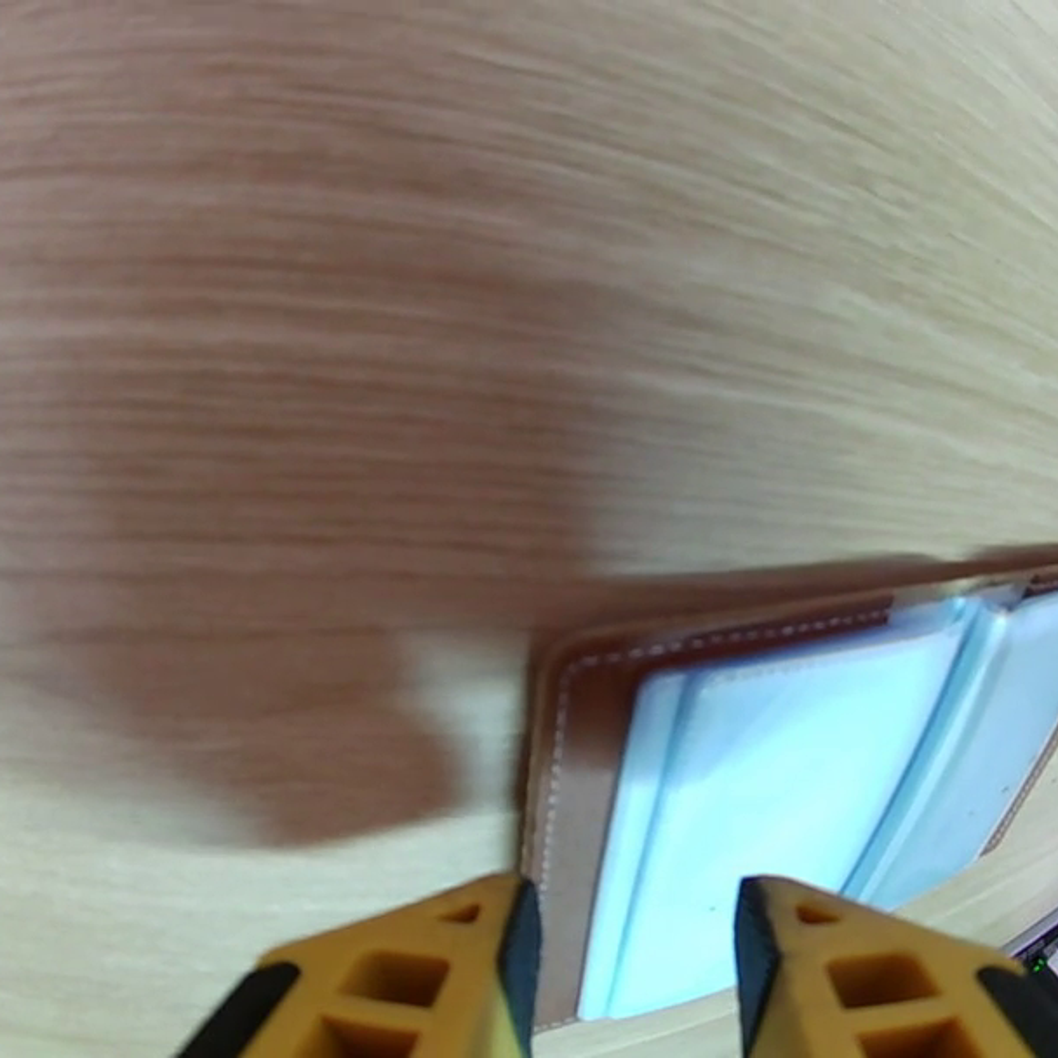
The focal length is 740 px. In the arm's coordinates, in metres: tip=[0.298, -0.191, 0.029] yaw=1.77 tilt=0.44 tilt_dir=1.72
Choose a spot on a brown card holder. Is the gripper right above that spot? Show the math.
Brown card holder: pixel (585, 681)
Going straight down, the gripper lands at: (597, 830)
Gap right in the picture ≈ 0.000 m
Gap up in the picture ≈ 0.026 m
Picture right, in the arm's axes = (cos(yaw), sin(yaw)) = (cos(1.77), sin(1.77)) = (-0.198, 0.980)
Picture up, in the arm's axes = (-sin(yaw), cos(yaw)) = (-0.980, -0.198)
Move = gap right · picture right + gap up · picture up = 0.000 · (-0.198, 0.980) + 0.026 · (-0.980, -0.198) = (-0.025, -0.005) m
Target = tip + move = (0.298, -0.191) + (-0.025, -0.005) = (0.273, -0.196) m
Distance to move = √((-0.025)² + (-0.005)²) = 0.025 m
Lined up (within 0.02 m)? 0.025 ≥ 0.02, so no
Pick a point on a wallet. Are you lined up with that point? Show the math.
Wallet: pixel (851, 740)
Going straight down, the gripper lands at: (597, 830)
Gap right in the picture ≈ 0.045 m
Gap up in the picture ≈ 0.002 m
Picture right, in the arm's axes = (cos(yaw), sin(yaw)) = (cos(1.77), sin(1.77)) = (-0.198, 0.980)
Picture up, in the arm's axes = (-sin(yaw), cos(yaw)) = (-0.980, -0.198)
Move = gap right · picture right + gap up · picture up = 0.045 · (-0.198, 0.980) + 0.002 · (-0.980, -0.198) = (-0.011, 0.044) m
Target = tip + move = (0.298, -0.191) + (-0.011, 0.044) = (0.287, -0.147) m
Distance to move = √((-0.011)² + 0.044²) = 0.045 m
Lined up (within 0.02 m)? 0.045 ≥ 0.02, so no
